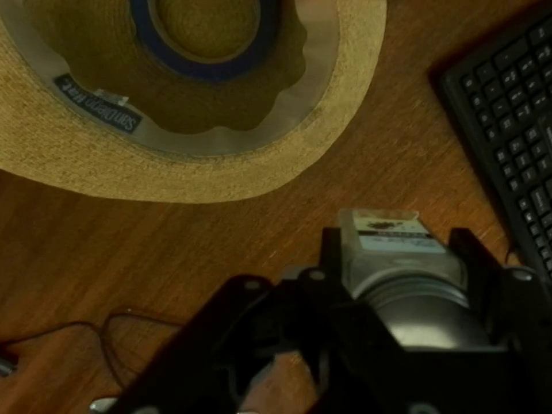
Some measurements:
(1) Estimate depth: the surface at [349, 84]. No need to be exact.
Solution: About 295 mm from the camera.
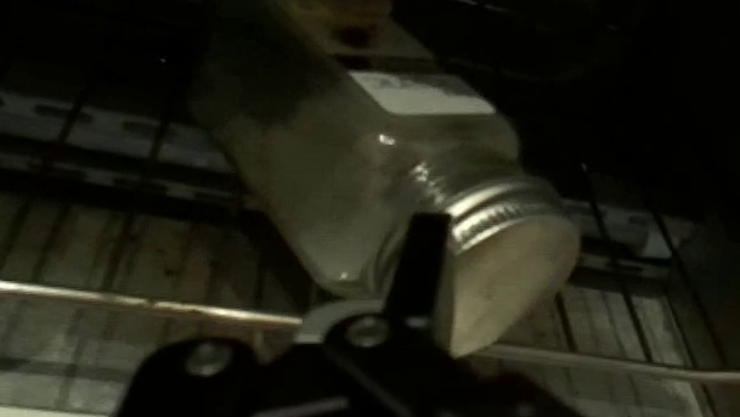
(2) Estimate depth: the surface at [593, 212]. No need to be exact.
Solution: About 301 mm from the camera.
